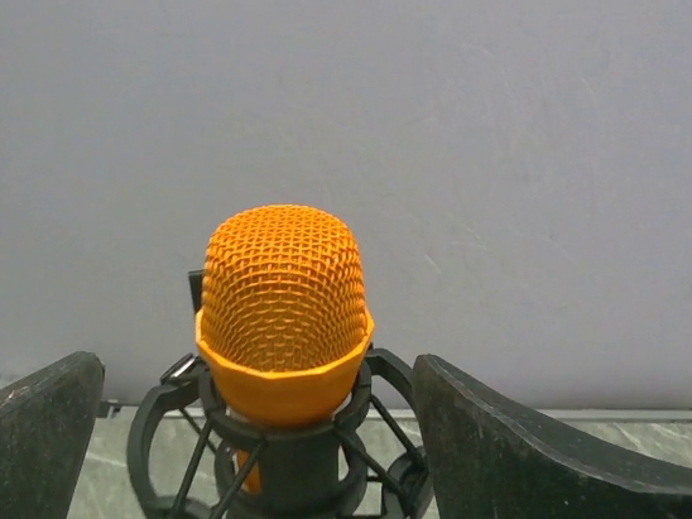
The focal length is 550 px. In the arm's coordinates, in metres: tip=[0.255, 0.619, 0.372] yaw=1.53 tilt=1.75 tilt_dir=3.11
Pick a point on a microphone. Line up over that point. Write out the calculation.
Microphone: at (282, 371)
Spot straight below the gripper: (254, 365)
Gap right in the image ≈ 0.007 m
Gap up in the image ≈ -0.011 m
Image right, in the arm's axes = (cos(yaw), sin(yaw)) = (cos(1.53), sin(1.53)) = (0.041, 0.999)
Image up, in the arm's axes = (-sin(yaw), cos(yaw)) = (-0.999, 0.041)
Move = gap right * image right + gap up * image up = 0.007 * (0.041, 0.999) + (-0.011) * (-0.999, 0.041) = (0.011, 0.007) m
Goal = tip + move = (0.255, 0.619) + (0.011, 0.007) = (0.266, 0.626) m
Length of the move = sqrt(0.011^2 + 0.007^2) = 0.013 m
Already lined up (within 0.02 m)? 0.013 < 0.02, so yes
